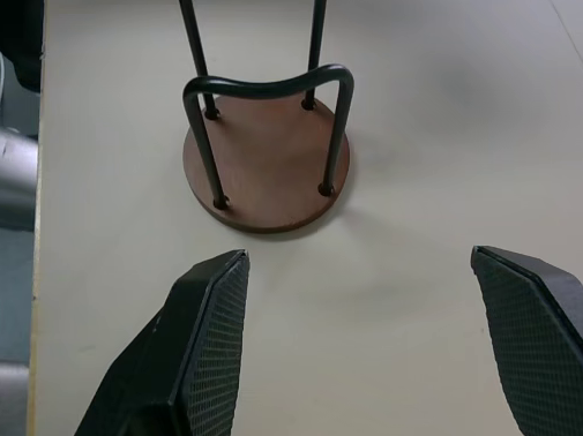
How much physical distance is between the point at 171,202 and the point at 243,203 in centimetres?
4.4

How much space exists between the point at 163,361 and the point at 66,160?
0.850 ft

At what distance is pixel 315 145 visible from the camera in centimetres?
29.3

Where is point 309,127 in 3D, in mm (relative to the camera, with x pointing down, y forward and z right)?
(-60, 299, 12)

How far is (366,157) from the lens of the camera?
297 millimetres

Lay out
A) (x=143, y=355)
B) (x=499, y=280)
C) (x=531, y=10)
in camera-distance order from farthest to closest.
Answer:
1. (x=531, y=10)
2. (x=499, y=280)
3. (x=143, y=355)

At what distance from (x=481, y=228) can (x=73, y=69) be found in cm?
29.2

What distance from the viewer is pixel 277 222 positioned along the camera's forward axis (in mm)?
271

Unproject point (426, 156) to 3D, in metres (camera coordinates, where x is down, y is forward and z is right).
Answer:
(-0.041, 0.300, 0.091)

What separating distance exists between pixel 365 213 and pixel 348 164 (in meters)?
0.034

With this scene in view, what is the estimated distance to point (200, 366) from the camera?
6.7 cm

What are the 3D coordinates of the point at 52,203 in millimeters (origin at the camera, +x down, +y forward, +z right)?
(-9, 277, -143)

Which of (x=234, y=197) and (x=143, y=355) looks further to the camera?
(x=234, y=197)

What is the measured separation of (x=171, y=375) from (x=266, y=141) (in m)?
0.240

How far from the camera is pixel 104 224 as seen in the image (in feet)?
0.898

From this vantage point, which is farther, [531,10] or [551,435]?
[531,10]

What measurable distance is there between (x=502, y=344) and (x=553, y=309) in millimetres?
23

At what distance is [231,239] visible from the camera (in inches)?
10.76

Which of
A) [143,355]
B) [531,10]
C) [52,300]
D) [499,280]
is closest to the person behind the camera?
[143,355]

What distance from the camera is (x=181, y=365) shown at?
0.065 meters

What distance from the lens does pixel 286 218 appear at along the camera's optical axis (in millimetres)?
273

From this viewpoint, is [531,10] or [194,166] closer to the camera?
[194,166]

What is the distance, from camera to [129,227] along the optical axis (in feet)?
0.898
